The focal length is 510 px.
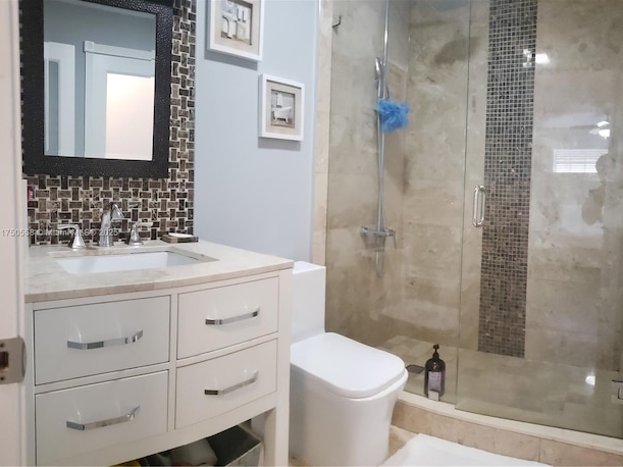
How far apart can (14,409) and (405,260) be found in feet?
9.23

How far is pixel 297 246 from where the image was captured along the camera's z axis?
2.55m

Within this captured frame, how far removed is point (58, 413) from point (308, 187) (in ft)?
5.51

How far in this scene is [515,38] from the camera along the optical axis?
291cm

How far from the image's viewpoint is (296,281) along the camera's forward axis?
2198mm

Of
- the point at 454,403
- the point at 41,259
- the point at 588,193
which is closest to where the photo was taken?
the point at 41,259

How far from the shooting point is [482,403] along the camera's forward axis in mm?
2342

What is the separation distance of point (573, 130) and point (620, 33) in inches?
20.7

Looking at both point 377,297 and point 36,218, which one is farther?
point 377,297

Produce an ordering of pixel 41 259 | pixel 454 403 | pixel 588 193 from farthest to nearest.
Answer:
pixel 588 193
pixel 454 403
pixel 41 259

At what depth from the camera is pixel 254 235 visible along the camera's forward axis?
233 centimetres

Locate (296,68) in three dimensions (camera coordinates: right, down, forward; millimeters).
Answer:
(-75, -804, 2469)

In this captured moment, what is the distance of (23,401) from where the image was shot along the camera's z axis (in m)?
0.66

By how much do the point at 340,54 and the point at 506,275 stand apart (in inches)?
63.4

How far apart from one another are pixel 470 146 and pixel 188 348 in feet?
7.44

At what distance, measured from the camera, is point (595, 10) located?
271cm

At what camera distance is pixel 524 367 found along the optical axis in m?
2.85

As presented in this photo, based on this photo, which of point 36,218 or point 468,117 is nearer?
point 36,218

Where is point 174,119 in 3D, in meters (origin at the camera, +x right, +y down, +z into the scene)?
(-0.54, -0.45, 1.99)

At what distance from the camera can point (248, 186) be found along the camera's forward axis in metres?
2.28

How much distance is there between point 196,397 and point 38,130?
1.02 meters

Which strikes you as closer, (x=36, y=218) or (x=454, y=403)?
(x=36, y=218)

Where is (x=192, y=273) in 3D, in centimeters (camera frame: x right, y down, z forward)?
(-32, 11, 136)
